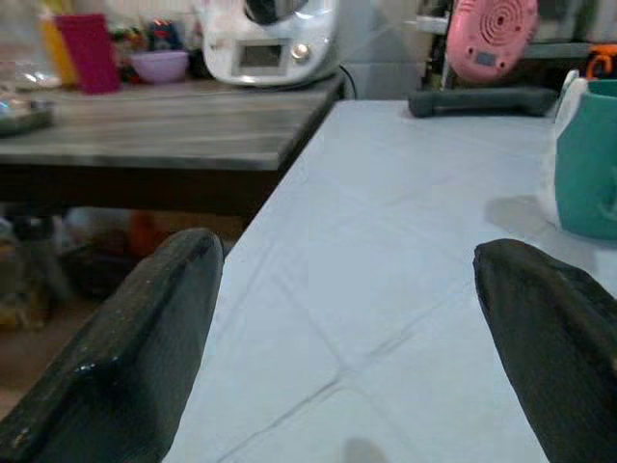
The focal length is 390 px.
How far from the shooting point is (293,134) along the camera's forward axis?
51.8 cm

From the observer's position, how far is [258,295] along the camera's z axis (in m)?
0.22

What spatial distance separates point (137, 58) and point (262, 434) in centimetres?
106.8

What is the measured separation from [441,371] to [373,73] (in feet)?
3.24

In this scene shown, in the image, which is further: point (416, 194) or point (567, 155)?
point (416, 194)

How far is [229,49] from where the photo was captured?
81.7cm

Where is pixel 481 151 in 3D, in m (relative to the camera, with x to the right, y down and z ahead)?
(0.194, -0.080, 0.432)

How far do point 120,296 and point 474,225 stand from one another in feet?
0.88

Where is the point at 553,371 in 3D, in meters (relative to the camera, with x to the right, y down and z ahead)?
(0.044, 0.026, 0.069)

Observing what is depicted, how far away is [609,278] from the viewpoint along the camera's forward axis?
0.731 ft

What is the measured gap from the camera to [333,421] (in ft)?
0.49

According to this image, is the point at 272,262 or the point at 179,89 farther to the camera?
the point at 179,89

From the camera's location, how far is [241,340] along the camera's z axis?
0.621 feet

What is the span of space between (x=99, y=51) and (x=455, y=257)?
0.91 meters

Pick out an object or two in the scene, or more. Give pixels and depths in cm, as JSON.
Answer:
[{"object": "mug", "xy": [589, 168], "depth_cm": 24.1}]

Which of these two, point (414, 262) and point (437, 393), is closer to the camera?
point (437, 393)

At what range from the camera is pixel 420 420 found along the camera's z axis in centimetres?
14.9

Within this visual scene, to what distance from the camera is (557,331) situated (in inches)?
2.64
